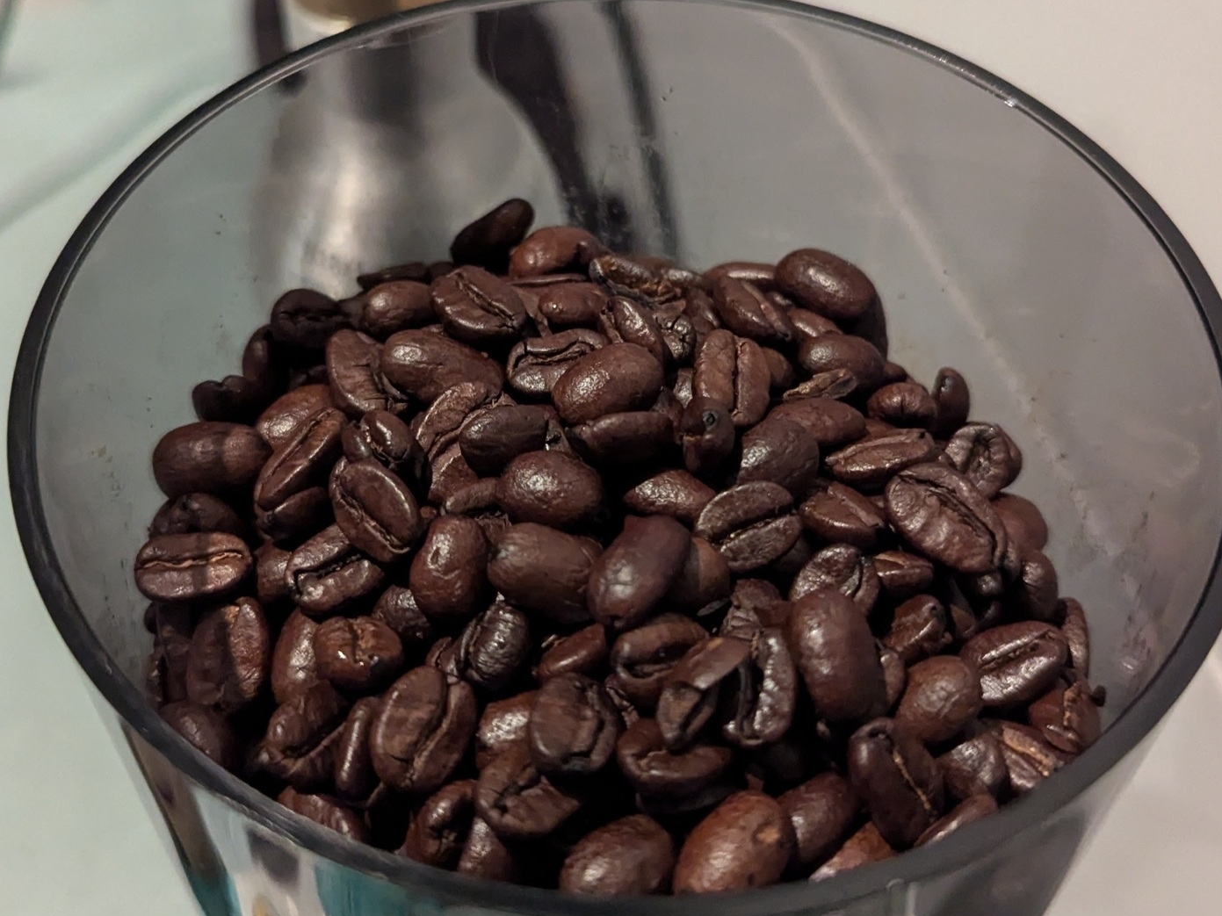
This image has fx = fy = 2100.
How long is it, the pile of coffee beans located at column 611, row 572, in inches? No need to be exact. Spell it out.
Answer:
Four inches.
